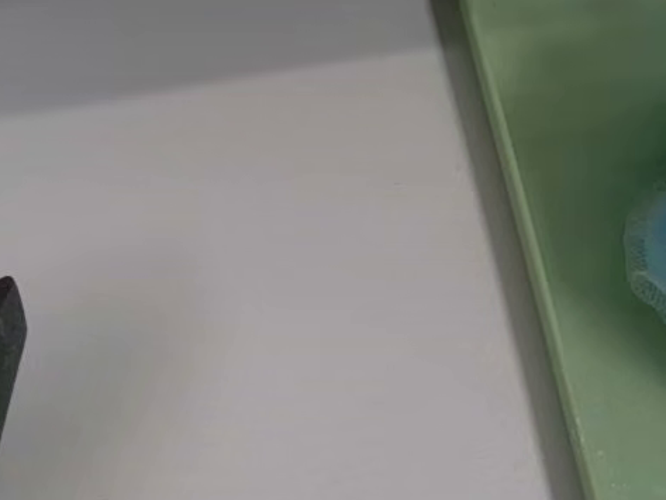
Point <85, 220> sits 29 centimeters from the camera.
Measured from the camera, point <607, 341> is 29 centimeters away.
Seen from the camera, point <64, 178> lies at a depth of 29 centimeters.
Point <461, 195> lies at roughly 30 centimeters from the camera.
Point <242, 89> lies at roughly 31 centimeters from the camera.
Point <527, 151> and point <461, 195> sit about 3 centimeters from each other.
